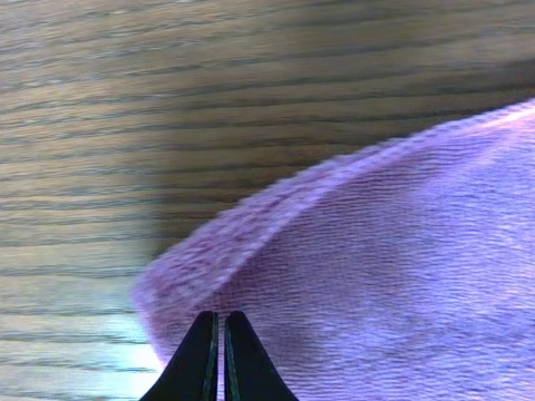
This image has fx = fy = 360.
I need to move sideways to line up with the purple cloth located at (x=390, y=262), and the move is 42mm right.
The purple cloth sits 87mm from the camera.
